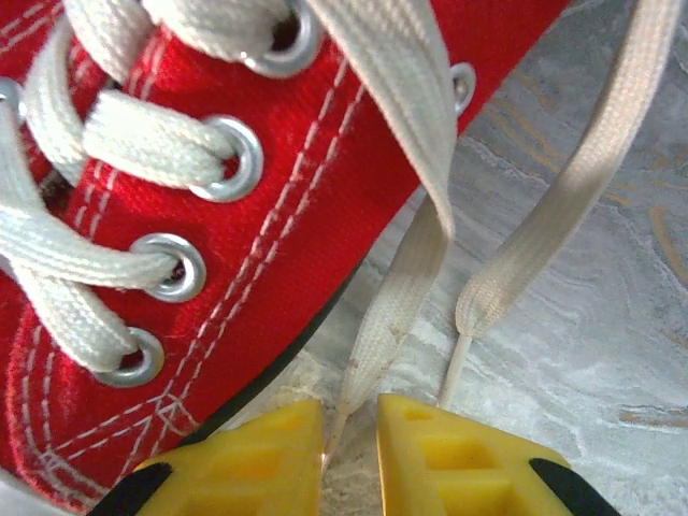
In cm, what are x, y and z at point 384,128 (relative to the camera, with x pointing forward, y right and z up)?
(5.2, 0.5, 1.6)

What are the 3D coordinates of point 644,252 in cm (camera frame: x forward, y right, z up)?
(9.9, 7.1, 0.2)

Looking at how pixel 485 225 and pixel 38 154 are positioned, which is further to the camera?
pixel 485 225

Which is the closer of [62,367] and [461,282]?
[62,367]

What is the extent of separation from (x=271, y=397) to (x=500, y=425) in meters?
0.054

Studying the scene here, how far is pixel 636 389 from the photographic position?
0.099m

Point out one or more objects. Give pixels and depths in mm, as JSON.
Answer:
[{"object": "marbled table", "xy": [602, 355], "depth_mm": 99}]

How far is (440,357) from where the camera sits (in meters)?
0.098

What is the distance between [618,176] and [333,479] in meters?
0.099

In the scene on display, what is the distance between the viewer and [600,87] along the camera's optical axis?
0.324 ft

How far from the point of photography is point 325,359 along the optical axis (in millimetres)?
97

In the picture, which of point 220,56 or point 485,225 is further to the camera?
point 485,225

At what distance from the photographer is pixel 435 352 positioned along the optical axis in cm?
9.8

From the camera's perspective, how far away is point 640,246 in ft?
0.326

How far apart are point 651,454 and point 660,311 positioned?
0.034 meters

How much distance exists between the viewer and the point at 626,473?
3.91 inches

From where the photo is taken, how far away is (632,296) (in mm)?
99

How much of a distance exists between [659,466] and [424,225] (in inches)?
3.19
